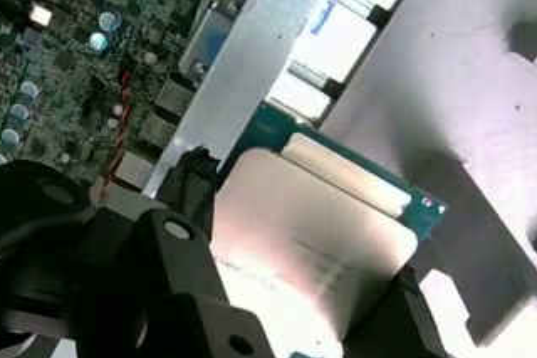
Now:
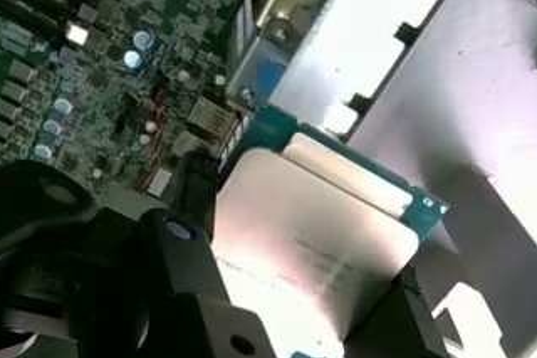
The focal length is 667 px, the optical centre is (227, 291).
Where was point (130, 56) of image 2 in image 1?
[96, 38]
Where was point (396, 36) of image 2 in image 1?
[368, 18]
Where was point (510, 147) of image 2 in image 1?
[485, 132]
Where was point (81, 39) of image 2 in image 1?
[44, 20]
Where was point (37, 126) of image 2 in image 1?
[5, 111]
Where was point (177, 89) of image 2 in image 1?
[144, 72]
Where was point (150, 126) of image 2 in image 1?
[117, 110]
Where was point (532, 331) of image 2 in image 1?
[498, 314]
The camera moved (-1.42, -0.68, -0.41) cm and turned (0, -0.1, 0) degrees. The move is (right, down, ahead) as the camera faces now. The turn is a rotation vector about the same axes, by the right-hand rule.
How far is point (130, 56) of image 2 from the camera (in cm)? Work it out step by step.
In image 1: (96, 38)
Lens distortion: small
Corrected for the turn = (96, 38) rotated by (0, 0.1, 0) degrees = (97, 38)
Parallax in x = 97 - 130 = -33 px
Pixels from centre = 97 - 227 = -130 px
Depth = (focal length * move right - pixels from centre * move ahead) / parallax = (667 * (-1.42) - (-130) * (-0.41)) / (-33) = (-947.14 - 53.3) / (-33) = -1000.44 / (-33) = 30.3 cm
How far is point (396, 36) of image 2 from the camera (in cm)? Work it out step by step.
In image 1: (368, 18)
Lens distortion: small
Corrected for the turn = (368, 18) rotated by (0, 0.1, 0) degrees = (369, 18)
Parallax in x = 369 - 396 = -27 px
Pixels from centre = 369 - 227 = 142 px
Depth = (focal length * move right - pixels from centre * move ahead) / parallax = (667 * (-1.42) - 142 * (-0.41)) / (-27) = (-947.14 - (-58.22)) / (-27) = -888.92 / (-27) = 32.9 cm
